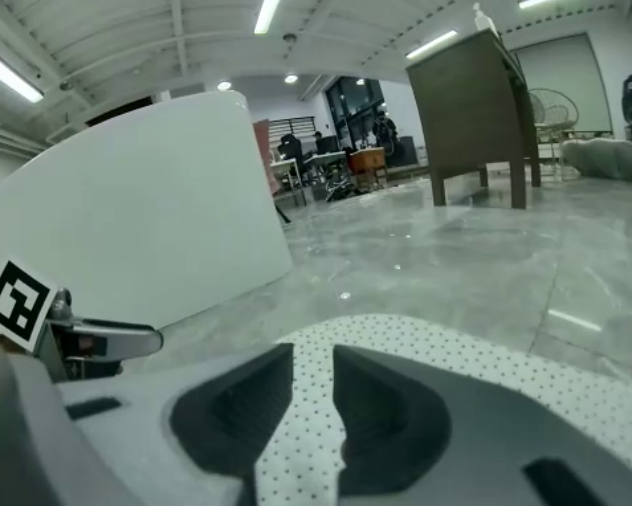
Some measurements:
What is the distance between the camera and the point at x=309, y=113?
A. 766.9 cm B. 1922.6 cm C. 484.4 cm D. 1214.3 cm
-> A. 766.9 cm
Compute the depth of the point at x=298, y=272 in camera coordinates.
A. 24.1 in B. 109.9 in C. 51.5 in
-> A. 24.1 in
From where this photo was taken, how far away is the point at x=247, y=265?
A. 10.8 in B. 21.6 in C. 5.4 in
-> B. 21.6 in
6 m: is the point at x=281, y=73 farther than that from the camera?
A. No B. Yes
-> A. No
